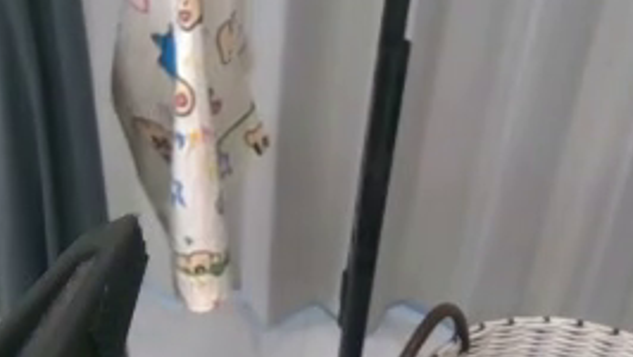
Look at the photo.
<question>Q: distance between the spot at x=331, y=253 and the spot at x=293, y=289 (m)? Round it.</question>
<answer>0.1 m</answer>
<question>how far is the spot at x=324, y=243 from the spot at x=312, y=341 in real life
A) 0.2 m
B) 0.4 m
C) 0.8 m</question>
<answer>A</answer>
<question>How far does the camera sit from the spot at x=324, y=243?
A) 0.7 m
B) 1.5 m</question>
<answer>B</answer>
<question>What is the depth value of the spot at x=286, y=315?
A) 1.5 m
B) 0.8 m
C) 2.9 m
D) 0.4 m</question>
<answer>A</answer>
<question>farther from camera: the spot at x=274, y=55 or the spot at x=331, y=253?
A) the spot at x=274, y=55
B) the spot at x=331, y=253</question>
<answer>B</answer>
